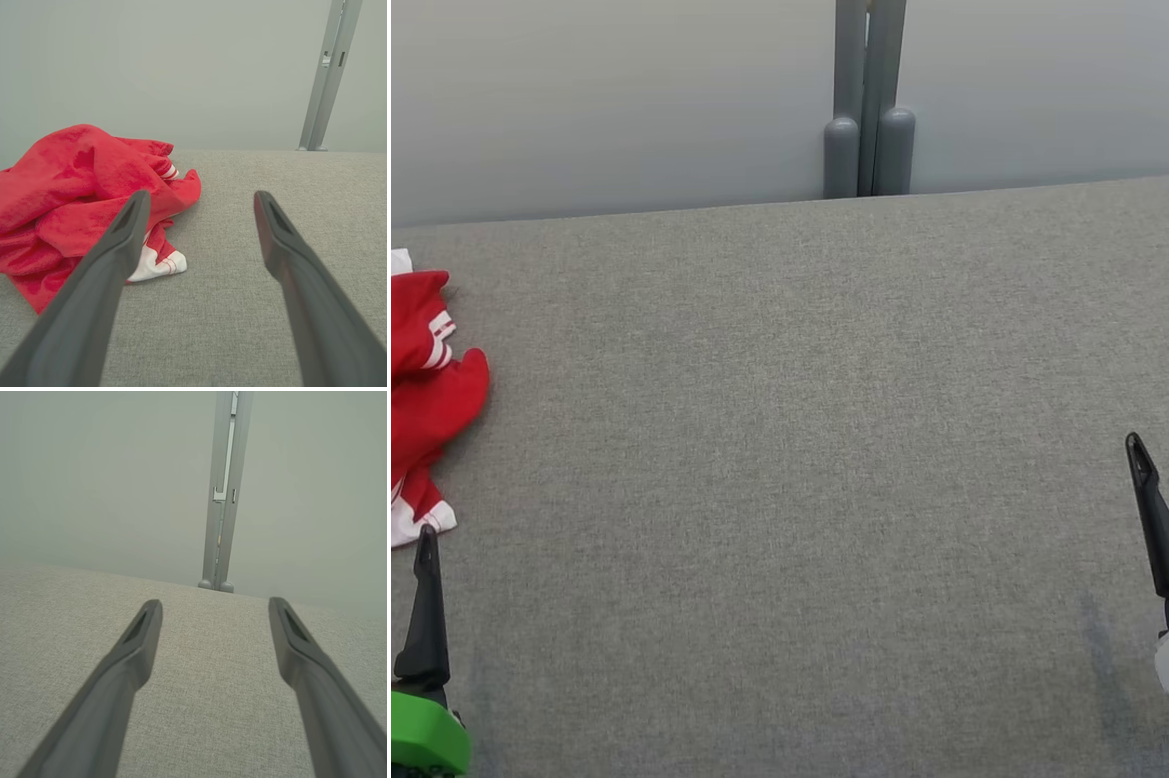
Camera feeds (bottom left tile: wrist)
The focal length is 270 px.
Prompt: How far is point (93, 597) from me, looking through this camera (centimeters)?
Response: 42 cm

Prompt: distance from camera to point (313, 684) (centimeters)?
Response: 7 cm

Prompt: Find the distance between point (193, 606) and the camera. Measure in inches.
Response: 16 in

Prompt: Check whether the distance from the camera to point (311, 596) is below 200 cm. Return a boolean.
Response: true

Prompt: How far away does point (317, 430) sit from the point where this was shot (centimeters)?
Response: 59 cm

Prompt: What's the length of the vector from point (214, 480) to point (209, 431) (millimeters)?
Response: 111 mm

